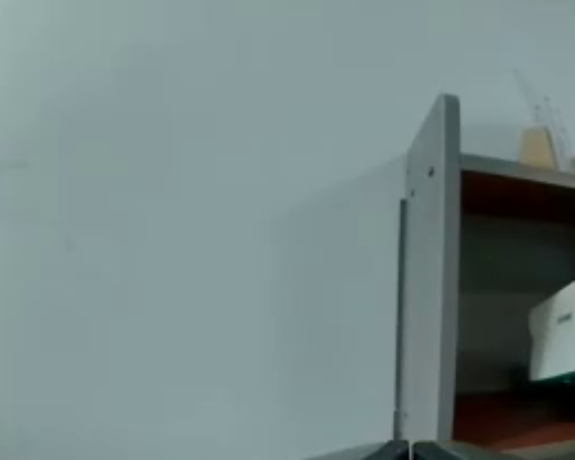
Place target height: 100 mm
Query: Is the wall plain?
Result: Yes, it's plain.
Query: What's the camera's distance to the point at 438,270, in centimetres?
Result: 20.3 cm
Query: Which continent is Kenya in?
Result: Kenya is in Africa.
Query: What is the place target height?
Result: 100 mm
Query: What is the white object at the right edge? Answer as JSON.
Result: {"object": "white box-like object"}
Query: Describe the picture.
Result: A grey shelf unit with a reddish-brown interior stands against a plain pale wall, with a white box-like object inside and a few small items on top.
